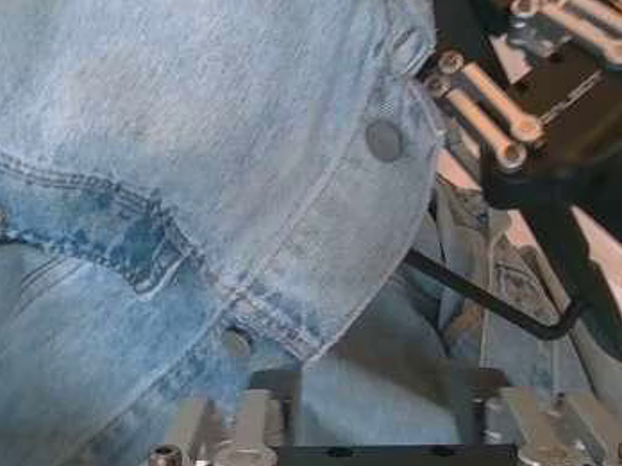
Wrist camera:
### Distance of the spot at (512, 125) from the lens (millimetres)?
282 mm

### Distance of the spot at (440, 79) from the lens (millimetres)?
302 mm

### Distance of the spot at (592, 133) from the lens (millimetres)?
276 mm

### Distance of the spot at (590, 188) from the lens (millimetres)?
277 mm

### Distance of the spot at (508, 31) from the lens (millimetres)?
309 mm

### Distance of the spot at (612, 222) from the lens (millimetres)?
276 mm

